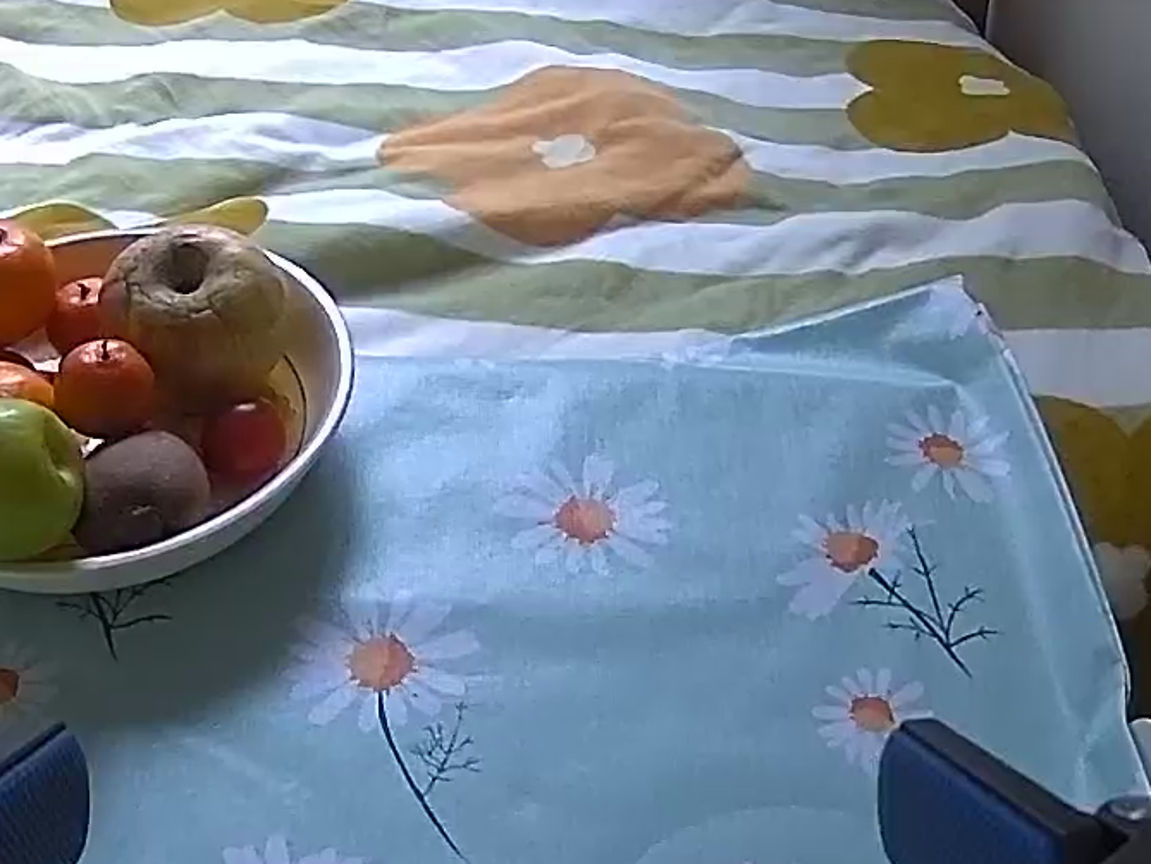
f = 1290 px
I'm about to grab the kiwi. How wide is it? 0.042 m.
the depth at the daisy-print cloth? 0.427 m.
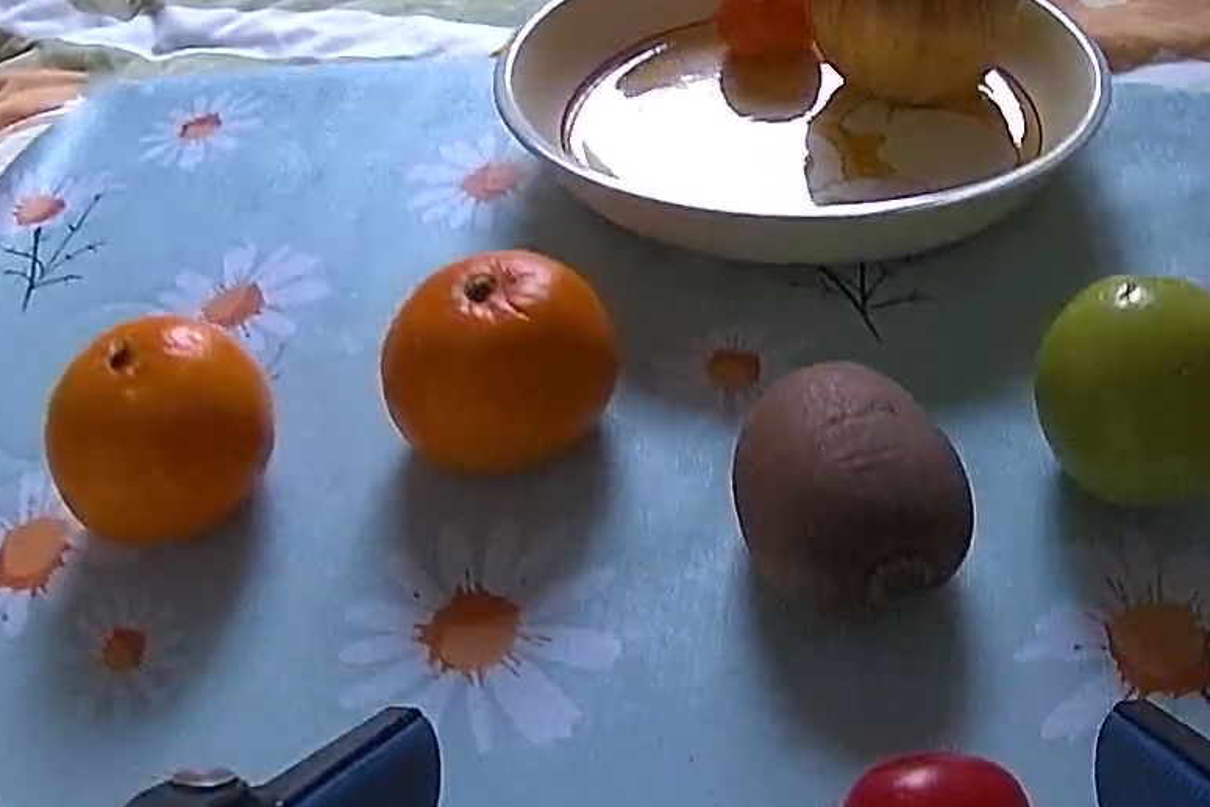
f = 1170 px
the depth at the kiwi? 0.236 m.
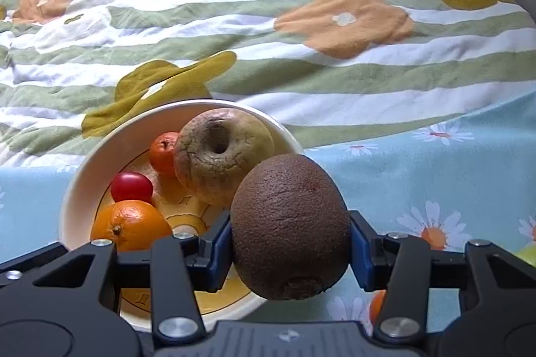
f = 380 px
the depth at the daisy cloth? 0.293 m.
